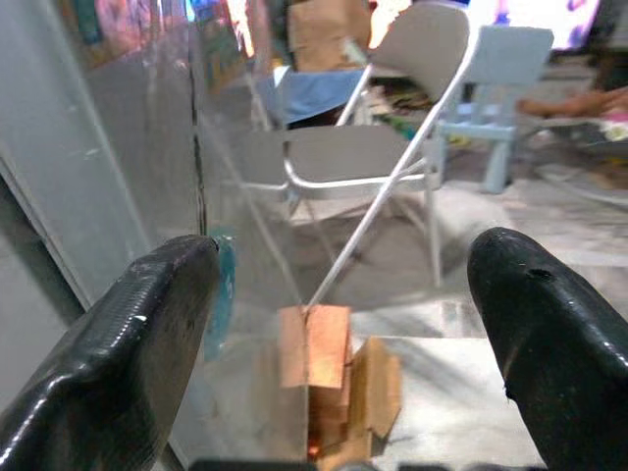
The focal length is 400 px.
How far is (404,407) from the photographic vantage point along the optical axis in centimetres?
91.1

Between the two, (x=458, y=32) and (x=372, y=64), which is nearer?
(x=458, y=32)

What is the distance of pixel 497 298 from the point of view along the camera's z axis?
0.086m

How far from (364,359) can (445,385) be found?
0.208m

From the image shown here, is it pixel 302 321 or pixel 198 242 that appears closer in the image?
pixel 198 242

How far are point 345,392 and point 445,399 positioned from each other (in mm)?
270

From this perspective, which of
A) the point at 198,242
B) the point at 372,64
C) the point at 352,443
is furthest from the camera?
the point at 372,64

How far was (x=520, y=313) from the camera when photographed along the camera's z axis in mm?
76

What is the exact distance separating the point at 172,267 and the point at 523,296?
0.066 metres

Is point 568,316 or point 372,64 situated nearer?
point 568,316

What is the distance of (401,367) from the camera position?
39.11 inches

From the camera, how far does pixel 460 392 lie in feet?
3.059

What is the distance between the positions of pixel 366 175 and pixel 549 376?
90.4 cm

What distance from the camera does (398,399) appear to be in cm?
91.9

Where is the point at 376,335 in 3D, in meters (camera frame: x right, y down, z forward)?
(0.164, 0.272, 1.076)

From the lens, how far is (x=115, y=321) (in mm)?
62

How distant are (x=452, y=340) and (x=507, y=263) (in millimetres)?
1057

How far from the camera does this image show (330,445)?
2.758 feet

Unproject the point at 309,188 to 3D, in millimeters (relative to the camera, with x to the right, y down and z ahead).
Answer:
(-14, -106, 924)

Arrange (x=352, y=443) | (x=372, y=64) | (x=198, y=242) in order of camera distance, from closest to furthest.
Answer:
1. (x=198, y=242)
2. (x=352, y=443)
3. (x=372, y=64)

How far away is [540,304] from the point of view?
70mm

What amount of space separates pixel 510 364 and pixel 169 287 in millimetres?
69

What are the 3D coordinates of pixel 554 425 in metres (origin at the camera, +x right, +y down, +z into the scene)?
(0.042, 0.033, 0.069)
